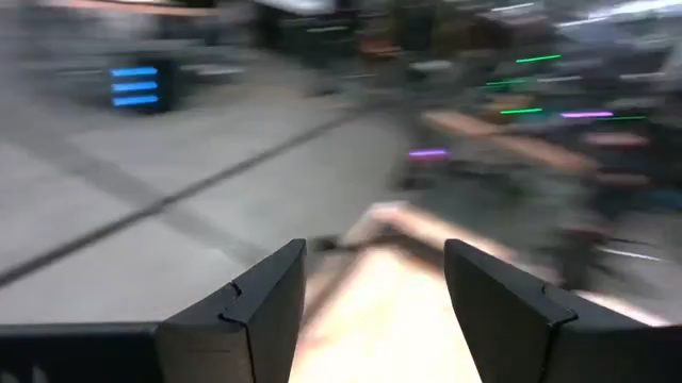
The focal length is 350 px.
### Estimate how far from the lens point x=14, y=277 is.
It's roughly 1.38 metres from the lens.

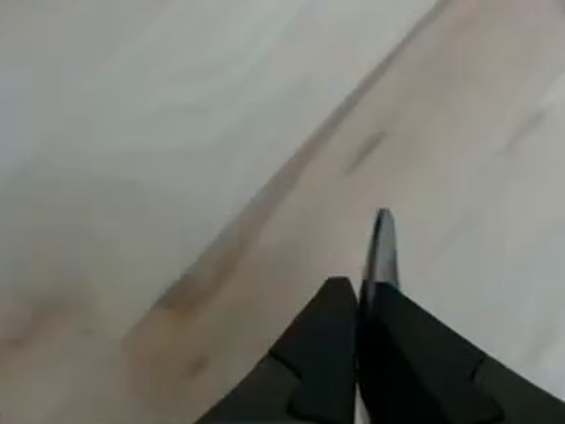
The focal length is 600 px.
### Estimate how far from the lens point x=126, y=95 is.
It's roughly 0.13 metres from the lens.

